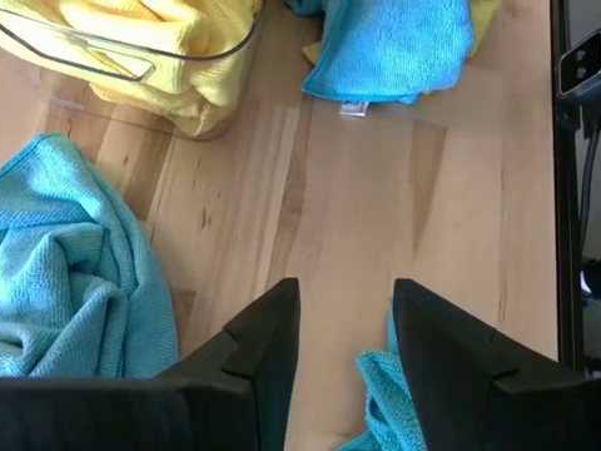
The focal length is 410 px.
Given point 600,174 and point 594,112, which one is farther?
point 600,174

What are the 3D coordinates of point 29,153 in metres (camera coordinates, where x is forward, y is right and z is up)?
(0.252, -0.165, 0.044)

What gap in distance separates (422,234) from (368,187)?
0.183ft

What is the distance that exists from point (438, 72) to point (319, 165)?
0.116 metres

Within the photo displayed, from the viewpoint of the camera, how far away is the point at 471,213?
323mm

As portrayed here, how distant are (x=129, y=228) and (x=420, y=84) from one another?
0.235m

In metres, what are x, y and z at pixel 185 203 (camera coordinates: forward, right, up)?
(0.289, -0.081, 0.015)

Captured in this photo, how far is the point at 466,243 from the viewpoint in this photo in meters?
0.316

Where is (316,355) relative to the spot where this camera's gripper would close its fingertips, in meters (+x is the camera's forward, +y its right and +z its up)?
(0.166, -0.003, -0.068)

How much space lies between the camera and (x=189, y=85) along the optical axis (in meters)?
0.243

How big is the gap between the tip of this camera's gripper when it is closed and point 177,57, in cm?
15.4

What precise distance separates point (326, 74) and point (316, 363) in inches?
8.56

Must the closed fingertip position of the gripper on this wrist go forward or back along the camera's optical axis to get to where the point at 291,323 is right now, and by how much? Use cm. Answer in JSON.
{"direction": "back", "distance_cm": 2.4}

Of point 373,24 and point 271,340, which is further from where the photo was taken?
point 373,24

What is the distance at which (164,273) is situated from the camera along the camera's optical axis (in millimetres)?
274

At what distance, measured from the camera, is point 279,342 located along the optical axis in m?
0.075

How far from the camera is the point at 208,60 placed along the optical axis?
0.660 feet

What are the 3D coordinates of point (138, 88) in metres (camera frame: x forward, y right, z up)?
(0.241, -0.095, 0.081)

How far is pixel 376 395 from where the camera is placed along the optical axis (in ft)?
0.800

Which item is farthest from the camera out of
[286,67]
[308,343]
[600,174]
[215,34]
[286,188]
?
[600,174]

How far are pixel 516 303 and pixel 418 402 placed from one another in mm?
266

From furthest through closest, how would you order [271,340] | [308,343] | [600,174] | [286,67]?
[600,174], [286,67], [308,343], [271,340]

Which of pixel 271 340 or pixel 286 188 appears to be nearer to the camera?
pixel 271 340

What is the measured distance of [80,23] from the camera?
19.5cm

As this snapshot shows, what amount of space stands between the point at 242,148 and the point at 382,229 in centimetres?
12.2

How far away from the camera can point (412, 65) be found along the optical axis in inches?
12.14

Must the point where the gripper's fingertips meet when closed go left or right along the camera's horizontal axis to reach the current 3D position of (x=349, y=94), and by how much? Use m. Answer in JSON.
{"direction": "right", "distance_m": 0.025}
